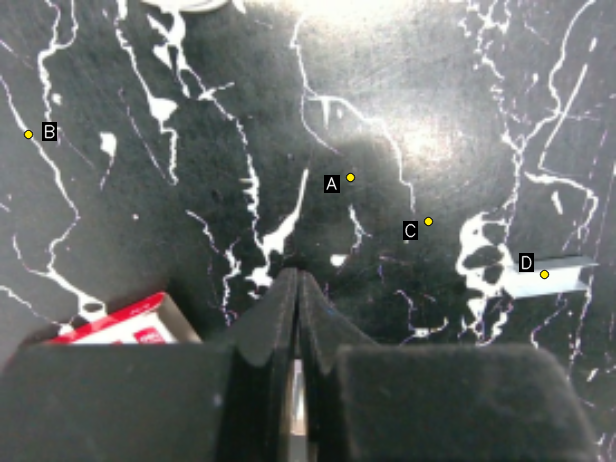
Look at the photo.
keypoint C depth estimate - 6 in.
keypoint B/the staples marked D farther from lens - The staples marked D.
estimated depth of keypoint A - 5 in.
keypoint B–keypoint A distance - 4 in.
